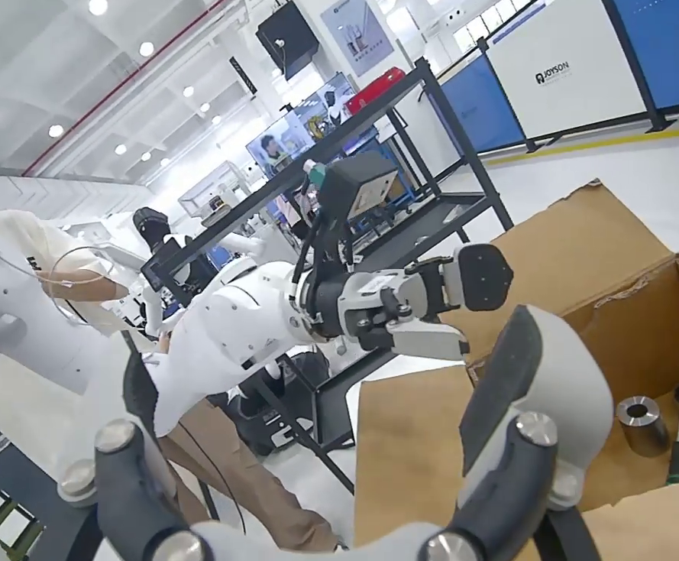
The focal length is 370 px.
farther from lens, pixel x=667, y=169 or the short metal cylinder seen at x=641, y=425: Pixel x=667, y=169
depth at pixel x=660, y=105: 2.3m
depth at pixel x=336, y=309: 0.3m
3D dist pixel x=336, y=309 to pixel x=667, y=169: 2.4m
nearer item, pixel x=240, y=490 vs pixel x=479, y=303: Pixel x=479, y=303
